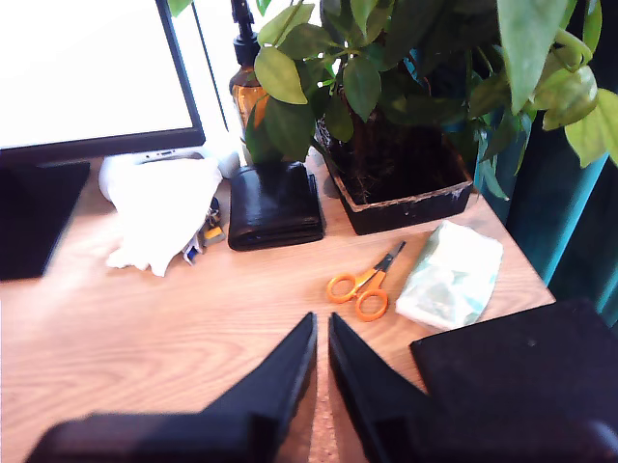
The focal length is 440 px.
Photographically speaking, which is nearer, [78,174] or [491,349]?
[491,349]

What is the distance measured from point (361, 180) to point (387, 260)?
3.94 inches

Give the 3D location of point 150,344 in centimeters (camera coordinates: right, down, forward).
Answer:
(-13.9, 9.6, 37.3)

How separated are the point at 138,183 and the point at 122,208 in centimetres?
3.1

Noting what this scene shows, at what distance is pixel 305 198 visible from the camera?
45.7cm

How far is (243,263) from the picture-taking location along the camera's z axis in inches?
16.86

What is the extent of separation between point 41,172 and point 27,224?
9.9cm

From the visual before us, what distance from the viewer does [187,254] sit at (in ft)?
1.418

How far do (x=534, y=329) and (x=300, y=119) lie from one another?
243 mm

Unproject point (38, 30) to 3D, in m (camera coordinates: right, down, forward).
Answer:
(-0.199, -0.145, 0.316)

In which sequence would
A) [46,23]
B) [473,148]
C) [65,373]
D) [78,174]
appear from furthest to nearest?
[78,174]
[473,148]
[65,373]
[46,23]

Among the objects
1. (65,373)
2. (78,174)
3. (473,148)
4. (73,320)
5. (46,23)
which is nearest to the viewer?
(46,23)

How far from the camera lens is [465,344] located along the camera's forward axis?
0.318 meters

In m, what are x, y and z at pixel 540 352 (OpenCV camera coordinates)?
(0.157, 0.085, 0.308)

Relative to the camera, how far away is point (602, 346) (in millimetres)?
306

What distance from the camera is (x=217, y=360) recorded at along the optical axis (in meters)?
0.357

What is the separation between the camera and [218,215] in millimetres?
465

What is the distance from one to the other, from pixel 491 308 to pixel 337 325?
0.961 feet

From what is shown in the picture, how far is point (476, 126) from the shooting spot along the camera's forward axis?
0.453 metres

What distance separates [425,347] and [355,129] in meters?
0.226

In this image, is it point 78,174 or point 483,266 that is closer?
point 483,266

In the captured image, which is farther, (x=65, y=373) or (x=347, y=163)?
(x=347, y=163)

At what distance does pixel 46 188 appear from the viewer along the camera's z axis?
53.1 centimetres
